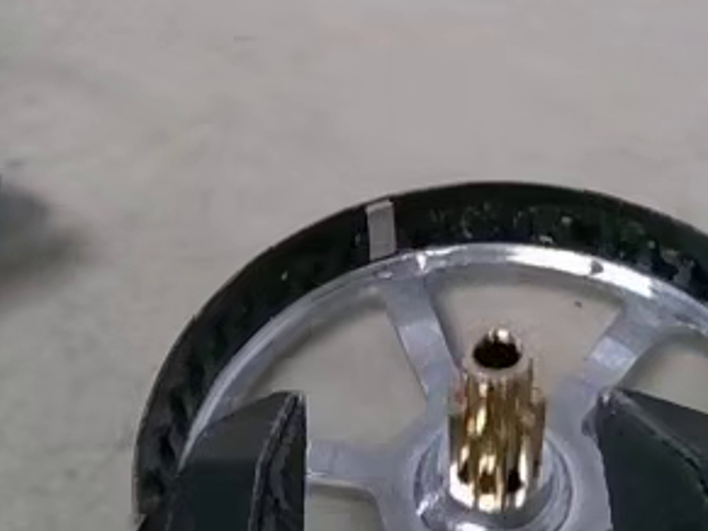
How far back from the lens is the spoked rotor seen at (512, 510)?
Options: 0.058 meters | 0.112 meters
0.112 meters
What is the depth value of the spot at pixel (349, 383)?
Options: 0.134 meters | 0.062 meters
0.134 meters
Compare the spot at pixel (98, 407) with the spot at pixel (444, 512): which one is closer to the camera?
Options: the spot at pixel (98, 407) | the spot at pixel (444, 512)
the spot at pixel (444, 512)
I'd like to know which is nearer the camera: the spot at pixel (229, 3) or the spot at pixel (298, 327).
Options: the spot at pixel (298, 327) | the spot at pixel (229, 3)
the spot at pixel (298, 327)
How far off is the spoked rotor seen at (512, 510) from the spot at pixel (98, 407)?
Options: 0.123 meters | 0.063 meters
0.063 meters
Looking at this photo, would you say the spot at pixel (366, 446) is nearer to the camera than the spot at pixel (200, 227)?
Options: Yes | No
Yes
How far is the spot at pixel (229, 3) from the spot at pixel (349, 383)?
Options: 0.188 meters | 0.102 meters | 0.645 meters | 0.348 meters
0.102 meters
